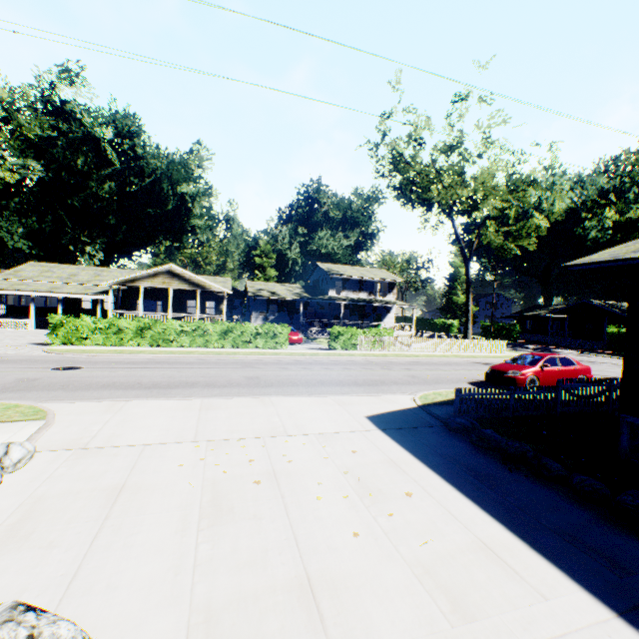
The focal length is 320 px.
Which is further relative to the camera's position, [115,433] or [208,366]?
[208,366]

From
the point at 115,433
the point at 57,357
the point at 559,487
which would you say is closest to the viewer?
the point at 559,487

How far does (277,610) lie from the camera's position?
10.7 ft

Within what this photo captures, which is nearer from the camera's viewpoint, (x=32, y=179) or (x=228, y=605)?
(x=228, y=605)

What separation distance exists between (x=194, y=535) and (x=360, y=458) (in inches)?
141

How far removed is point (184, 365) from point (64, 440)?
29.8ft

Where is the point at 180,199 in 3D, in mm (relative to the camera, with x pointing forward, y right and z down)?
(59688, -26020, -22476)

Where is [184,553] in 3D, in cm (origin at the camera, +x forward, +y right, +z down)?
(393, -166, 288)

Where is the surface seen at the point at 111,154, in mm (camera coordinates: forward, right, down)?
(51656, -33657, -26716)

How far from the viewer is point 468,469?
6535 millimetres

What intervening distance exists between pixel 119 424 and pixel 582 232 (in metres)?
78.1

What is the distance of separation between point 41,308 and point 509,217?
1803 inches

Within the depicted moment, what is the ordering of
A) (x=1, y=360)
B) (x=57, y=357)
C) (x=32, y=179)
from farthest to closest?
(x=32, y=179) > (x=57, y=357) > (x=1, y=360)

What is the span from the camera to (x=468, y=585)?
3689mm

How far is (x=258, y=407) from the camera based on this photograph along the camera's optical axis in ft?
31.4

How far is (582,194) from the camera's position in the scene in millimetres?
64062

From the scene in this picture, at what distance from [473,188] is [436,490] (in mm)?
24960

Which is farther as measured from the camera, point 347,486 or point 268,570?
point 347,486

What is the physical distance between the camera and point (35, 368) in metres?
13.4

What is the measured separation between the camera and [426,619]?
3.25 metres

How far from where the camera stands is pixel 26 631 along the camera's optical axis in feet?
6.00

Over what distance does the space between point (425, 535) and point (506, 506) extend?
1.81m

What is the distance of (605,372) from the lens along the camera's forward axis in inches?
844
